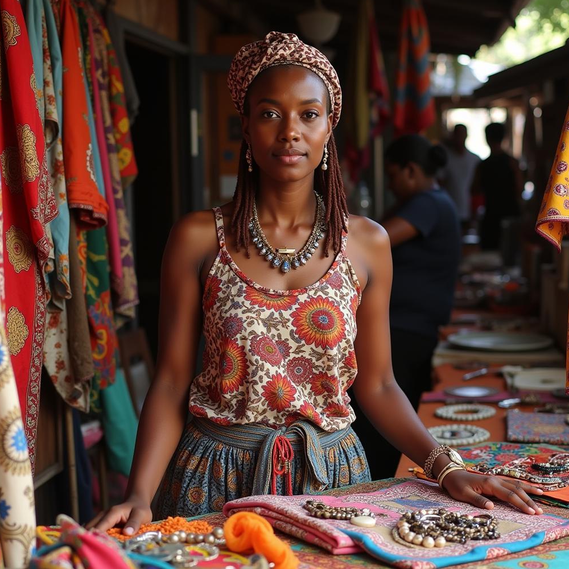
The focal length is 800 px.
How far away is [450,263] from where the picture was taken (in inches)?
167

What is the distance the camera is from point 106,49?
335cm

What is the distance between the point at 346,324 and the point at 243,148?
1.69 feet

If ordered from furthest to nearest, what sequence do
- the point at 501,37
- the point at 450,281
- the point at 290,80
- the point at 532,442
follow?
the point at 501,37 > the point at 450,281 > the point at 532,442 > the point at 290,80

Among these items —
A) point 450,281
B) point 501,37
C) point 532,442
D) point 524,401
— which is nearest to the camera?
point 532,442

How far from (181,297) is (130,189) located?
3.03 m

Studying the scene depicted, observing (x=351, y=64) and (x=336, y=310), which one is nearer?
(x=336, y=310)

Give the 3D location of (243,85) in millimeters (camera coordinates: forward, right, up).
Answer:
(1898, -96, 473)

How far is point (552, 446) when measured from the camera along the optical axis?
2151 mm

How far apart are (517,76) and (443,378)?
2.62 metres

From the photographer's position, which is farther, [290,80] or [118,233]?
[118,233]

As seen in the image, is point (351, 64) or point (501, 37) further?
point (501, 37)

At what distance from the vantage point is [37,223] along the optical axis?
2266 millimetres

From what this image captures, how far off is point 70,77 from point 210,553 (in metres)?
1.92

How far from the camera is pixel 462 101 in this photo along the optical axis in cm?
1313

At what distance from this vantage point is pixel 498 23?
7.86 m

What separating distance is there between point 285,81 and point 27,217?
37.1 inches

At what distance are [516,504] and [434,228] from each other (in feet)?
8.85

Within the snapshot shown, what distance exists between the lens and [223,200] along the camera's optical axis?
638 cm

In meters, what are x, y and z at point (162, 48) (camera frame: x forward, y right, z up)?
(5.47, -0.83, 1.62)

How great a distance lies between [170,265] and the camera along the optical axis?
1.90 meters

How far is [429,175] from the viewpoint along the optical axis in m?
4.34

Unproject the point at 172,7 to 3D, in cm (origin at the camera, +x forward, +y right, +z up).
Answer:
(569, -79, 197)
